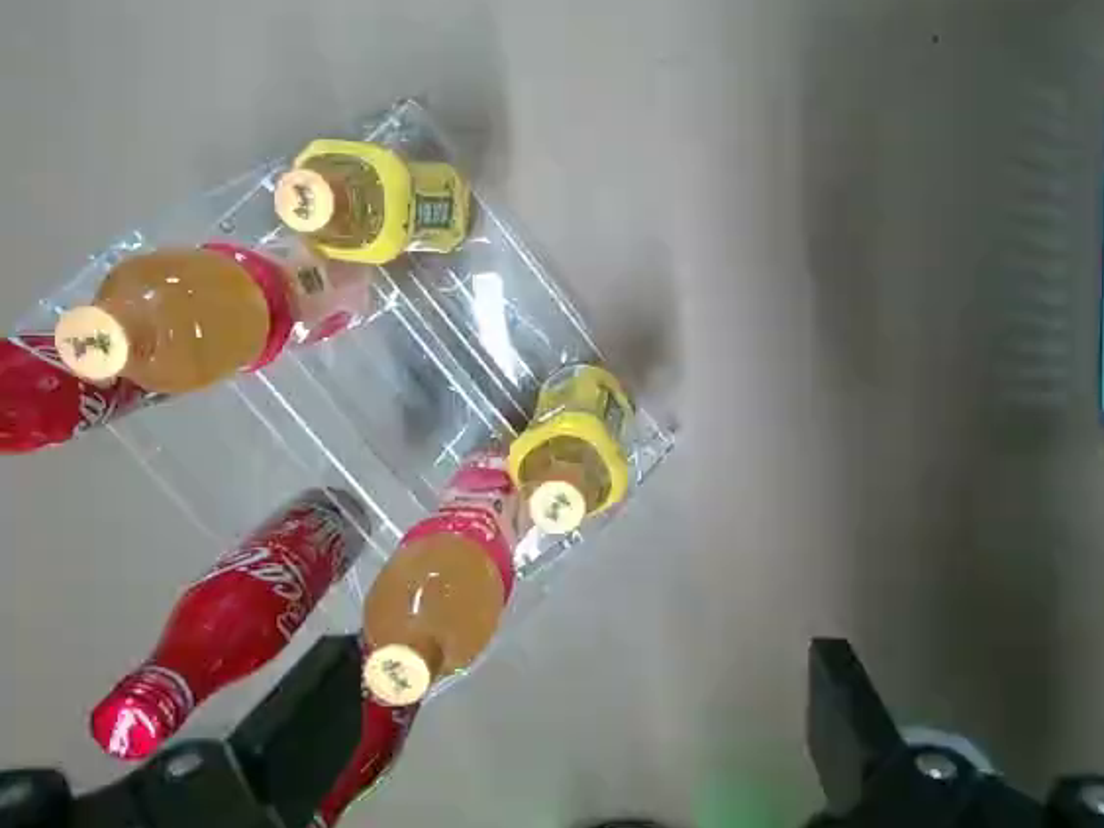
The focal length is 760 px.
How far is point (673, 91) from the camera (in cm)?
53.7
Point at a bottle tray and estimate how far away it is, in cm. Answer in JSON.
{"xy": [453, 344], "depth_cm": 58.3}
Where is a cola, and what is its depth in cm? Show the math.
Position in the image: (236, 613)
Endpoints: (192, 586), (265, 664)
Size in the image = √((265 − 192)² + (664 − 586)²) = 107 px
Real size ≈ 4.8 cm
Distance = focal length × real size / size in the image = 760 × 4.8 / 107 = 34.1 cm
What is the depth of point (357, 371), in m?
0.589
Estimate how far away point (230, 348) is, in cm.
34.2
